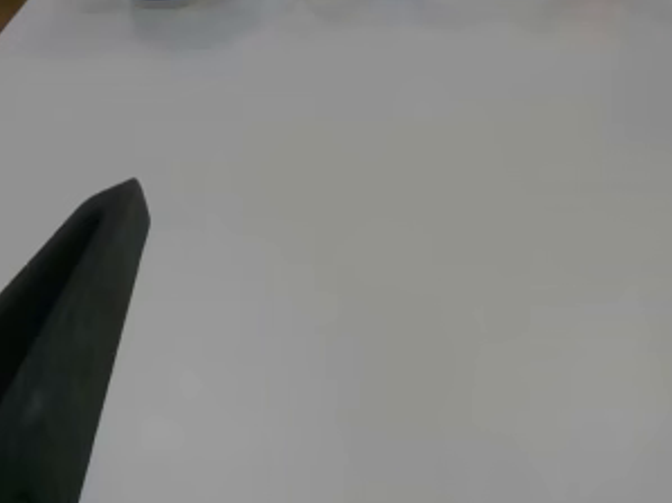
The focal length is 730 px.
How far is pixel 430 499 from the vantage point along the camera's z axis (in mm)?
236

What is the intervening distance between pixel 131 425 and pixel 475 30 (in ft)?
1.086

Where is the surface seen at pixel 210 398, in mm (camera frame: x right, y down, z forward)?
(-46, 54, 270)

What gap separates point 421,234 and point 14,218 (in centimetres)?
19.1

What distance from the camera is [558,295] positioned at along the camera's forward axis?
0.972 ft

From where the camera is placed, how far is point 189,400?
0.269 metres

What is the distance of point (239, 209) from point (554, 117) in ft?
0.583

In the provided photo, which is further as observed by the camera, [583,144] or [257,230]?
[583,144]

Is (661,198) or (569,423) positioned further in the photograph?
(661,198)

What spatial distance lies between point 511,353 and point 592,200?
4.08 inches

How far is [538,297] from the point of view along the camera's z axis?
0.296m

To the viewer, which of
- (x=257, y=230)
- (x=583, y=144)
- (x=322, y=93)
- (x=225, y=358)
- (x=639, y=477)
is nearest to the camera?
(x=639, y=477)

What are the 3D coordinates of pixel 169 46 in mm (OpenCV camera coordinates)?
(-105, -131, 464)

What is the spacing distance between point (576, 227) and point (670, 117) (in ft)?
0.366

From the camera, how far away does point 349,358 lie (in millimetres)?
279

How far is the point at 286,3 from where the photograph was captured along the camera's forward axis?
0.501 metres

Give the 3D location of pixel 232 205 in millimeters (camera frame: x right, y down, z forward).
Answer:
(-48, -22, 348)

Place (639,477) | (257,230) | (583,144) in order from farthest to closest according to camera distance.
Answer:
1. (583,144)
2. (257,230)
3. (639,477)

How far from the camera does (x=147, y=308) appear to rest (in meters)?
0.303

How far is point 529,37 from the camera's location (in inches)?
17.91

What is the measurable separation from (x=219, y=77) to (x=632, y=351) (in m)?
0.282

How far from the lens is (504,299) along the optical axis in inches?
11.64

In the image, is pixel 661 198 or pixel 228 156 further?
pixel 228 156
